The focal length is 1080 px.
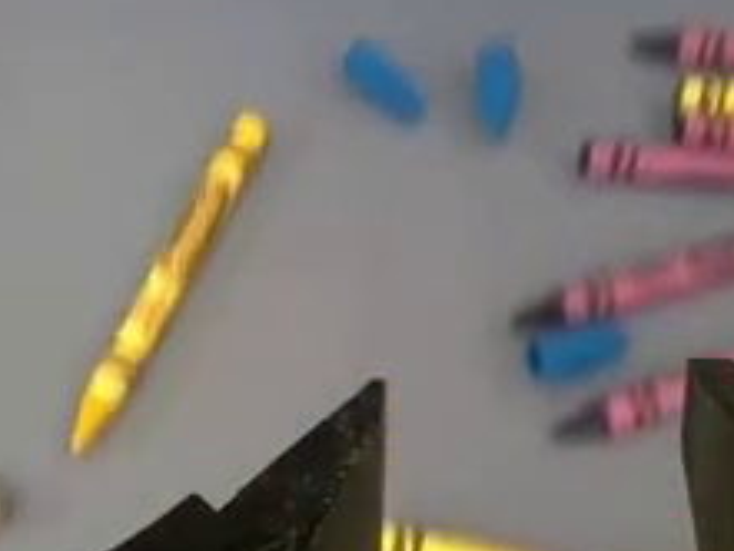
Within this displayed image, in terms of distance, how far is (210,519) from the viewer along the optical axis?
0.235ft

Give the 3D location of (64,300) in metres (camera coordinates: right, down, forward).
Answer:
(-0.075, 0.006, 0.270)

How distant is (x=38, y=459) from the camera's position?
10.11 inches

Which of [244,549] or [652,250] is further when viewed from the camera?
[652,250]

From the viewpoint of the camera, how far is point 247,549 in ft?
0.220

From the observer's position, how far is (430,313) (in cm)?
26.0

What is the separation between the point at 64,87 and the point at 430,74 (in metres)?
0.099

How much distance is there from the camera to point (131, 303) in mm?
269

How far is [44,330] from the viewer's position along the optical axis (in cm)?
26.8

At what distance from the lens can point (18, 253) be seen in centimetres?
27.7

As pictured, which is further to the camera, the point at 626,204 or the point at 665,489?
the point at 626,204

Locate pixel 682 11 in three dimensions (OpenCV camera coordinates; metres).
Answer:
(0.085, -0.071, 0.284)

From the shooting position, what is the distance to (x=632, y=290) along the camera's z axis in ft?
0.828

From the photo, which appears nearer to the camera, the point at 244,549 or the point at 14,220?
the point at 244,549

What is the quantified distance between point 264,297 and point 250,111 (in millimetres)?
52

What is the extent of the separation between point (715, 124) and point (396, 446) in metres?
0.112

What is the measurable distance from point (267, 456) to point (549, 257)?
0.083 meters

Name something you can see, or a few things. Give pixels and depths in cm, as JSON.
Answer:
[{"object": "loose crayons", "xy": [709, 267], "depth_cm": 25.3}]
